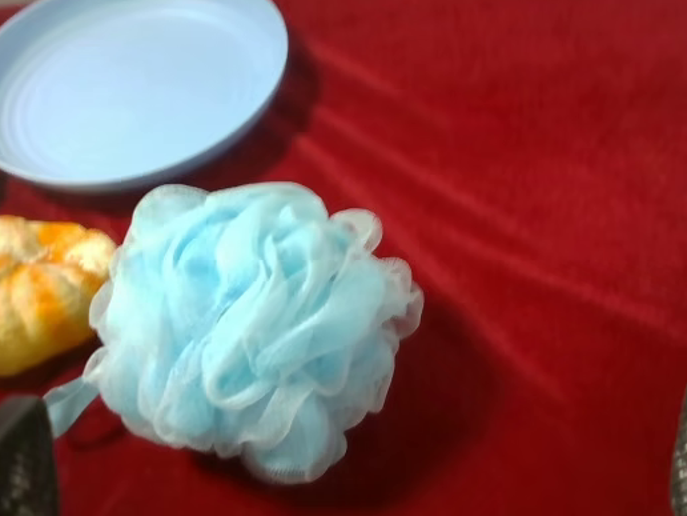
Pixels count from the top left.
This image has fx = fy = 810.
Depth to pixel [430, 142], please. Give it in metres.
0.518 m
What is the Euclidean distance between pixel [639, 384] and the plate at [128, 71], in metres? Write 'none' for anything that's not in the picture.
0.403 m
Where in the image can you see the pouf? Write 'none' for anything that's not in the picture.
[252, 326]
